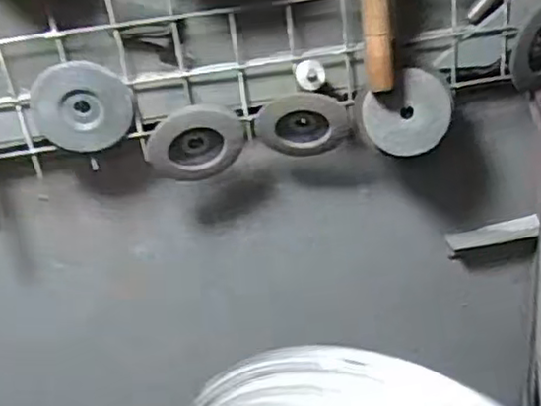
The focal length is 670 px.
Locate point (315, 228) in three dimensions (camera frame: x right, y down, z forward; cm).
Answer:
(5.5, 3.1, 82.0)

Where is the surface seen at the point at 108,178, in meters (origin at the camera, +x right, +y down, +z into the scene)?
(-0.179, -0.027, 0.758)

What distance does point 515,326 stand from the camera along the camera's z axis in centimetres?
86.6

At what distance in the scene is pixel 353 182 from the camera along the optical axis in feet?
2.600

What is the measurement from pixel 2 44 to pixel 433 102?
1.352 ft

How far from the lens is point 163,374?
0.846 meters

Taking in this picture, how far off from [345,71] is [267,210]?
0.202m

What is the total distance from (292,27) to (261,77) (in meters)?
0.062

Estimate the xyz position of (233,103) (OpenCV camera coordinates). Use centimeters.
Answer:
(-3.7, -9.9, 67.4)

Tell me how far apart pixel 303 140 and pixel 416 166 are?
16.6 cm

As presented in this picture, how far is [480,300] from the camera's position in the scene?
864mm

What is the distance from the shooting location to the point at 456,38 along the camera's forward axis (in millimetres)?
673

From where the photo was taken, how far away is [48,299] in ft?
2.679

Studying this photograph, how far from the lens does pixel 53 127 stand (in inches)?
26.04

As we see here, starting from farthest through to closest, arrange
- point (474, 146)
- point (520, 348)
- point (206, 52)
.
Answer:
point (520, 348) → point (474, 146) → point (206, 52)

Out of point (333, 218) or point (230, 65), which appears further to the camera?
point (333, 218)

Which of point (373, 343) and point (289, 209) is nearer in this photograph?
point (289, 209)

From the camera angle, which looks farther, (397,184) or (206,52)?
(397,184)

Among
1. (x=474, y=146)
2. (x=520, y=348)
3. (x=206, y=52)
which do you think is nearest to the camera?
(x=206, y=52)

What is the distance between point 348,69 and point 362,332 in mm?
370

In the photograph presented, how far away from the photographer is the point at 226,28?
65.6 centimetres

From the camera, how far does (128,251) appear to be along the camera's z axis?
80.1 centimetres

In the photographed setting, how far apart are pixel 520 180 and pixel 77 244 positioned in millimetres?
528
